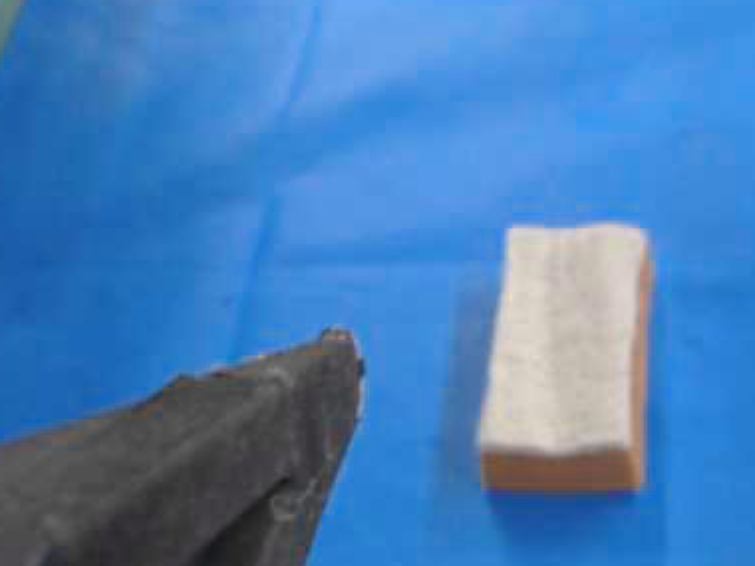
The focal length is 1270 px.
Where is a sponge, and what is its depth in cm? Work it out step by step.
Pixel: (565, 356)
Edges: (489, 356), (646, 361)
Size in the image = √((646 − 489)² + (361 − 356)²) = 157 px
True size ≈ 5.7 cm
Distance from the camera = focal length × true size / size in the image = 1270 × 5.7 / 157 = 46.1 cm
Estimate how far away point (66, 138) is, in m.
0.603
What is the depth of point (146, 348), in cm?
51.2
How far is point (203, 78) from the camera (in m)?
0.621
